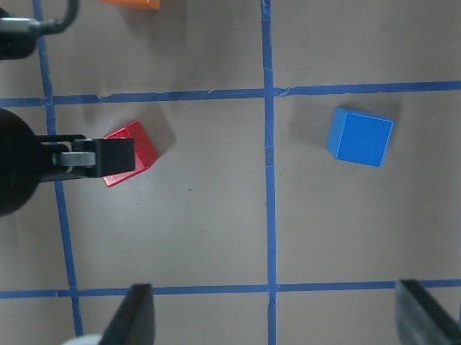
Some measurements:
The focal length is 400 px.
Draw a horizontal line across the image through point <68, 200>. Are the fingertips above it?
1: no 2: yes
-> 1: no
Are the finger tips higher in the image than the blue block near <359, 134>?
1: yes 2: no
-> 2: no
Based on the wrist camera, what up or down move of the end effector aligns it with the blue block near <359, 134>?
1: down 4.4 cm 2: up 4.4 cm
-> 2: up 4.4 cm
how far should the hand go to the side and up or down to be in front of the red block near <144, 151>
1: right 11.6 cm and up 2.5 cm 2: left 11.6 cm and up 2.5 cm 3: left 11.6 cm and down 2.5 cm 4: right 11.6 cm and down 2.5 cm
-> 2: left 11.6 cm and up 2.5 cm
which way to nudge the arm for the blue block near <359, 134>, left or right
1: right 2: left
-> 1: right
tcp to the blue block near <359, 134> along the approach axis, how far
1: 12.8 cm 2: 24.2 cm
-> 2: 24.2 cm
